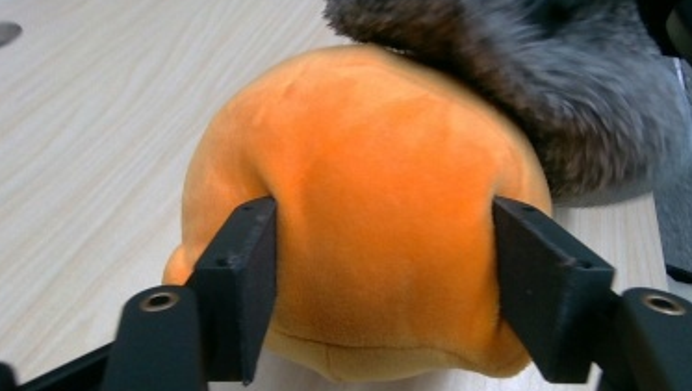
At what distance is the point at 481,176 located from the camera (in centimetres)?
8.7

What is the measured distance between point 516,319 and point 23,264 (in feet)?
0.779

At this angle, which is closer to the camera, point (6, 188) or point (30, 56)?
point (6, 188)

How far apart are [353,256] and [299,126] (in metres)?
0.032

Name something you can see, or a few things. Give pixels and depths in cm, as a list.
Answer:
- orange plush [381,189]: 8.6 cm

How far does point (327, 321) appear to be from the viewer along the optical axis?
91 millimetres

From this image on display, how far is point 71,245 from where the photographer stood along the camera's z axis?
21.3 centimetres

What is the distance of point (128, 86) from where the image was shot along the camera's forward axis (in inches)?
11.83

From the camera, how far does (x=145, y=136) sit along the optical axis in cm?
26.6

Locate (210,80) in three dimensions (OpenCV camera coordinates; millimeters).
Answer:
(-102, -86, 303)

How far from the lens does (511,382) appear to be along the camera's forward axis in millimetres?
168

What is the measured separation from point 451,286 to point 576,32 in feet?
0.301

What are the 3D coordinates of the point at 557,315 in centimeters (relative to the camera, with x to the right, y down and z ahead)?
(3.7, 2.1, 7.0)

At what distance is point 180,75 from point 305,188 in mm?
265

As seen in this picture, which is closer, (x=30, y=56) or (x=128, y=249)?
(x=128, y=249)

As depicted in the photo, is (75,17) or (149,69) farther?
(75,17)

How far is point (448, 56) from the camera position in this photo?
118 mm

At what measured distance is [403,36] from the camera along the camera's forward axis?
119mm
